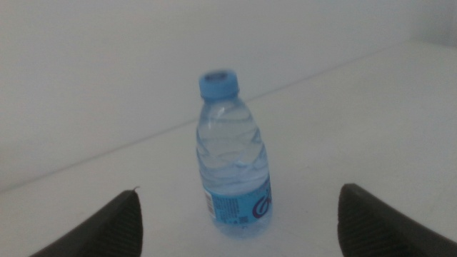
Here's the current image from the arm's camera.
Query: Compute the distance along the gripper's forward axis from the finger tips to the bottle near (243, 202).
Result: 14.6 centimetres
